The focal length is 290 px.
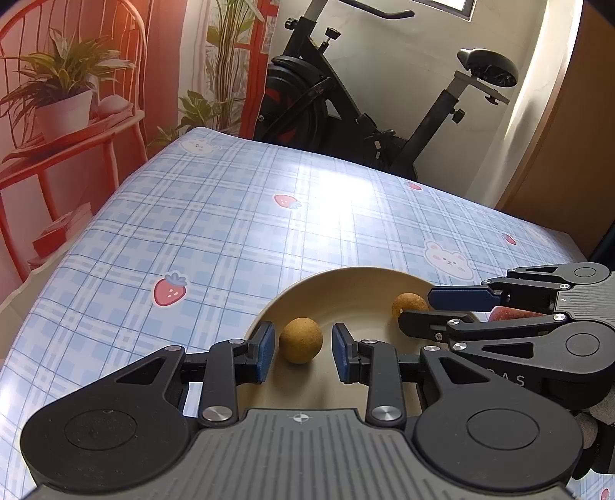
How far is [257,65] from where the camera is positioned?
32.01 inches

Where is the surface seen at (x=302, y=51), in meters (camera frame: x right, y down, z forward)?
(0.006, -0.783, 0.864)

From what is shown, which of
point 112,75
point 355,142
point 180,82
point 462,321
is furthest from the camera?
point 355,142

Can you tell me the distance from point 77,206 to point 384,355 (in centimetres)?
73.6

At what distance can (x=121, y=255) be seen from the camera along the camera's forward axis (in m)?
0.205

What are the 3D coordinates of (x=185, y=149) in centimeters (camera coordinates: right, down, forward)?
(-16.0, -15.5, 35.3)

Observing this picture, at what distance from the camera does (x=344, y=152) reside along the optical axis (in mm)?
1046

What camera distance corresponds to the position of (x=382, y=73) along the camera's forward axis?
1024mm

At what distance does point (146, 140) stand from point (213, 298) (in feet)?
2.159

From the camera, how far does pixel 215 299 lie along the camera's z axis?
0.196 meters

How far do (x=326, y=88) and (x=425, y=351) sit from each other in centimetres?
104.7

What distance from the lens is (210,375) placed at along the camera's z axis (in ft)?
0.253

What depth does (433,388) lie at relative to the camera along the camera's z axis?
0.072 meters

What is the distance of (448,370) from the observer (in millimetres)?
83

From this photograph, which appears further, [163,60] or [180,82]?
[180,82]

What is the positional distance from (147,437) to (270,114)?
1.194m

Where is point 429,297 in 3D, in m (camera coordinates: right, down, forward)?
(0.097, 0.028, 0.202)

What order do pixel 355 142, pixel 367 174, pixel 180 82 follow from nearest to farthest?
1. pixel 367 174
2. pixel 180 82
3. pixel 355 142

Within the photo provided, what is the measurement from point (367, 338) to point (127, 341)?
0.163m

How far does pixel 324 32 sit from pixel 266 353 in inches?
44.25

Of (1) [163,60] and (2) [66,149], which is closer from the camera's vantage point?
(2) [66,149]

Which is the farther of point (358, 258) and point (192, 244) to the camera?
point (358, 258)

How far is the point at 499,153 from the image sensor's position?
2.615ft
